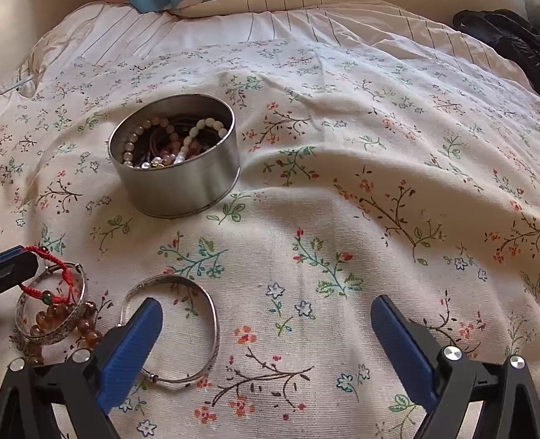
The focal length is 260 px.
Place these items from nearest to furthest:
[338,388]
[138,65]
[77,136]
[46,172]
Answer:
[338,388], [46,172], [77,136], [138,65]

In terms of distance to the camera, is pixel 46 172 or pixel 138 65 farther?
pixel 138 65

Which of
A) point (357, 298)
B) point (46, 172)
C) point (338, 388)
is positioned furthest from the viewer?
point (46, 172)

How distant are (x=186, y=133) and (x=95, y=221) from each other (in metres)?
0.109

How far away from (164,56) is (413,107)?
0.444 m

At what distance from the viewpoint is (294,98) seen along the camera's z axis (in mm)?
221

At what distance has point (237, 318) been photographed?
0.420 feet

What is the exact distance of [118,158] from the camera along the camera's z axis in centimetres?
17.7

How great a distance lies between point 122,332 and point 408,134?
237 mm

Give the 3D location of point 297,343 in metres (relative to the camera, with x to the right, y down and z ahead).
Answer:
(0.014, 0.061, 0.120)

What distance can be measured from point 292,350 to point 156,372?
6.9cm

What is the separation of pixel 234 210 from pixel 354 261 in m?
0.087

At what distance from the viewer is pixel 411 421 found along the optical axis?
82 millimetres

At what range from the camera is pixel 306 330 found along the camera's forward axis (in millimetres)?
124

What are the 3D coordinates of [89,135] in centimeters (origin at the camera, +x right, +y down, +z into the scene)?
(-19.5, -9.3, 22.6)

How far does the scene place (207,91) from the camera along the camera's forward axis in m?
0.259

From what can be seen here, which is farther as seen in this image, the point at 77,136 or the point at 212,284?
the point at 77,136

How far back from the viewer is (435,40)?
45.3 centimetres

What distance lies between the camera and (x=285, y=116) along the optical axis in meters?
0.213

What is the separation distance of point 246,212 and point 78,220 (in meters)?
0.138

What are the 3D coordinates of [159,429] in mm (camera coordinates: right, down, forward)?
(-51, 96, 84)

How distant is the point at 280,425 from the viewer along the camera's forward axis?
87 millimetres

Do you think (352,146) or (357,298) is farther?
(352,146)
